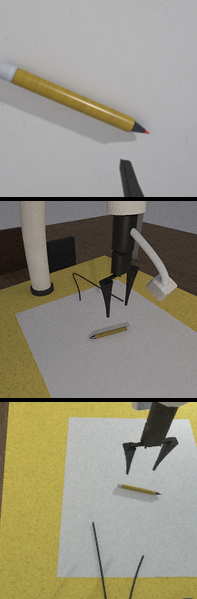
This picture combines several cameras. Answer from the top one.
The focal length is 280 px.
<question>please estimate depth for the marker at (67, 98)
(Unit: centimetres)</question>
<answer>21.8 centimetres</answer>
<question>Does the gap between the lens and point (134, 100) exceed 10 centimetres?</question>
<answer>Yes</answer>
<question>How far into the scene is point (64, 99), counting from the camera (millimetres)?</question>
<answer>218 millimetres</answer>
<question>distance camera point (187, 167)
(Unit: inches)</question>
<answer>10.7 inches</answer>
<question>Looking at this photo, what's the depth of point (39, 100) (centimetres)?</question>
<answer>23.2 centimetres</answer>
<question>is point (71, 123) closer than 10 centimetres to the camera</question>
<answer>No</answer>
